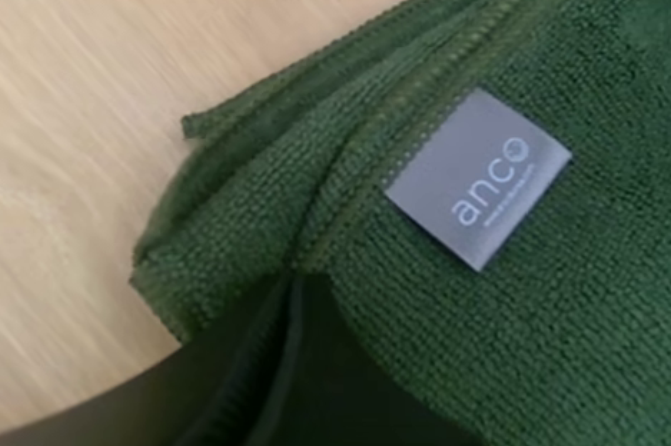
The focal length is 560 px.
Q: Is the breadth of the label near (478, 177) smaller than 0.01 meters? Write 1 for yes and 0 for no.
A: 0
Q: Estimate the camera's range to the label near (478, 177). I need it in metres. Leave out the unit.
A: 0.122
